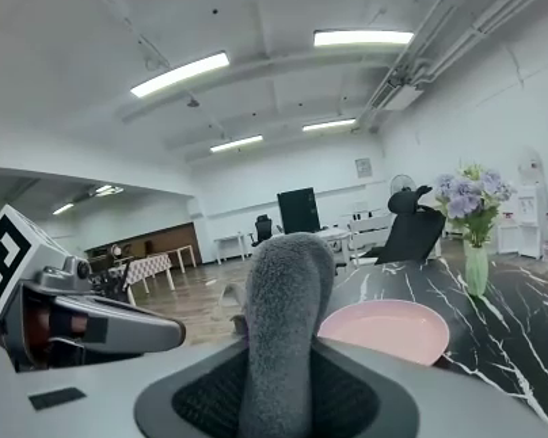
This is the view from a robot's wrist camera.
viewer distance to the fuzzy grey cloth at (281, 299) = 8.8 centimetres
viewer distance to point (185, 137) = 481.7 centimetres
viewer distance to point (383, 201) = 530.1 centimetres
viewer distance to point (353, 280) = 68.6 centimetres
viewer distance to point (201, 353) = 7.0 centimetres
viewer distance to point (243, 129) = 512.4 centimetres
